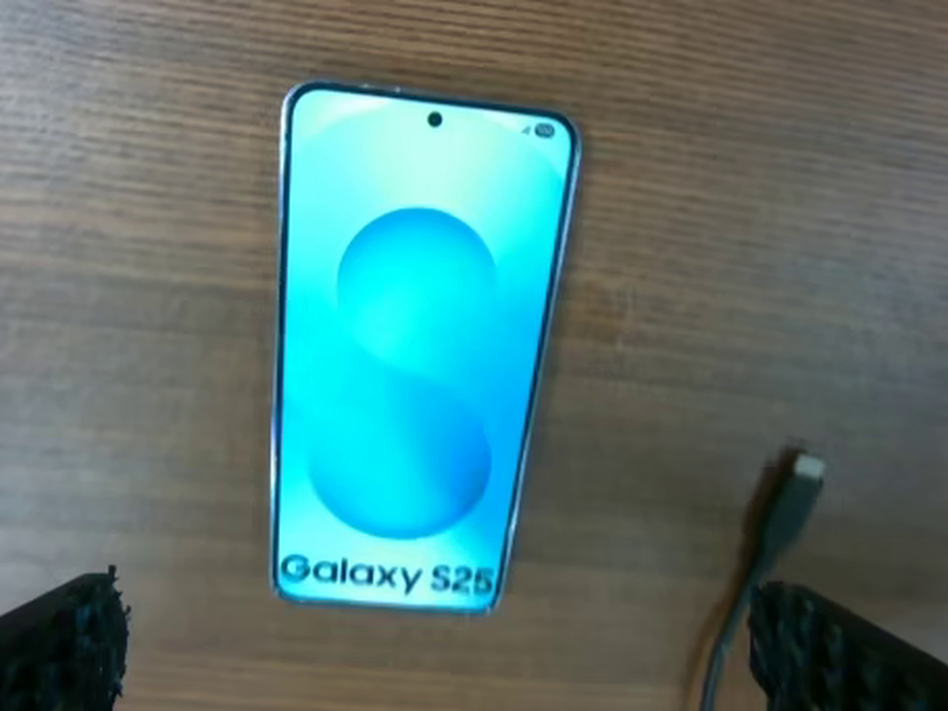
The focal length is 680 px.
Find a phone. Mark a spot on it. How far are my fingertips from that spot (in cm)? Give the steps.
Where the fingertips would meet: at (445, 616), depth ≈ 9.5 cm
Phone: at (430, 178), depth ≈ 16.2 cm
Ahead = object depth − fingertip depth = 16.2 − 9.5 = 6.7 cm
Right of the fingertips ≈ -0.4 cm
Down from the fingertips ≈ -8.1 cm
Distance = √(ahead² + right² + down²) = √(6.7² + (-0.4)² + (-8.1)²) = 10.5 cm
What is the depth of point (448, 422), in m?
0.185
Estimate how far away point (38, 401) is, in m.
0.183
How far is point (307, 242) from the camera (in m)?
0.166
